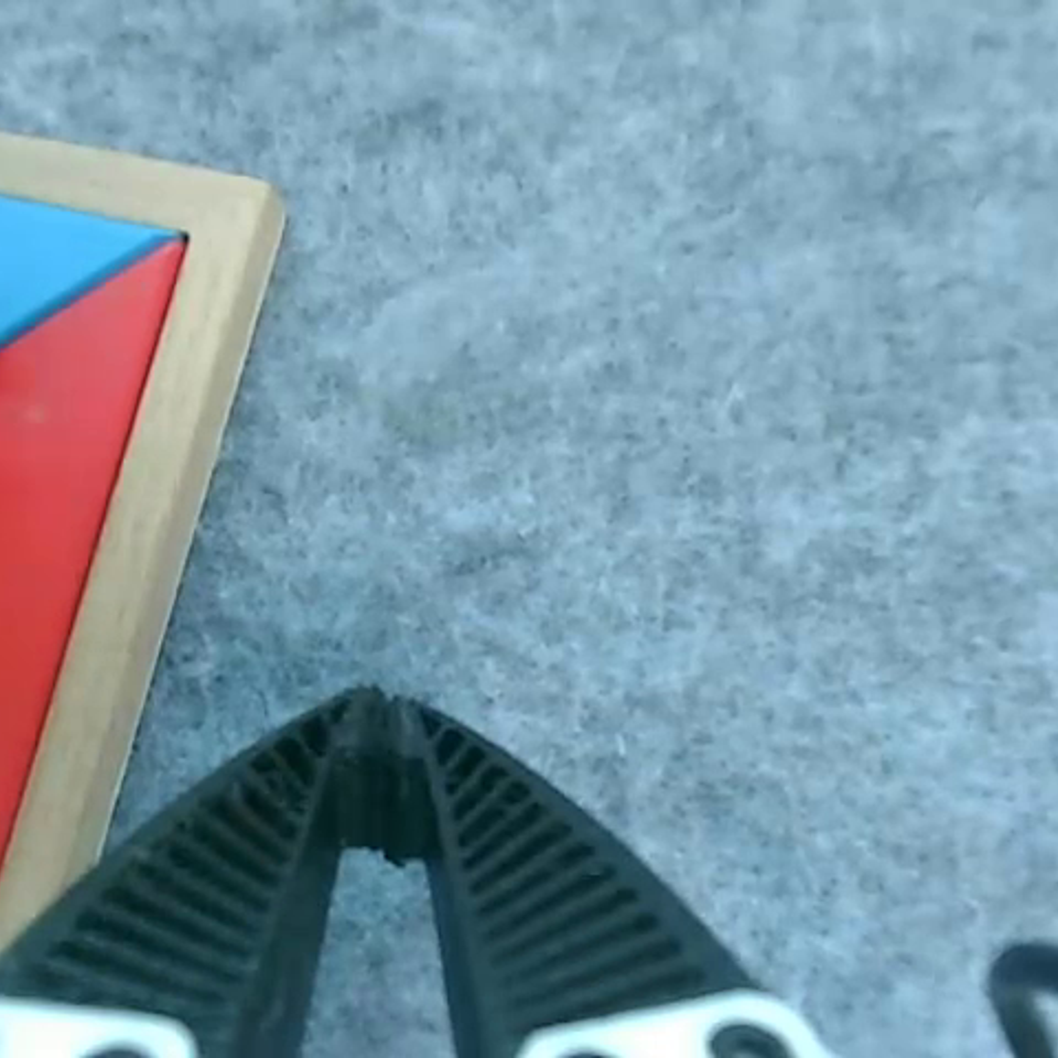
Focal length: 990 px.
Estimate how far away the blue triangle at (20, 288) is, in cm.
14.6
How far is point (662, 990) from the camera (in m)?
0.080
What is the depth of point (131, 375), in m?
0.139
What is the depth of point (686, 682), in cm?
13.1
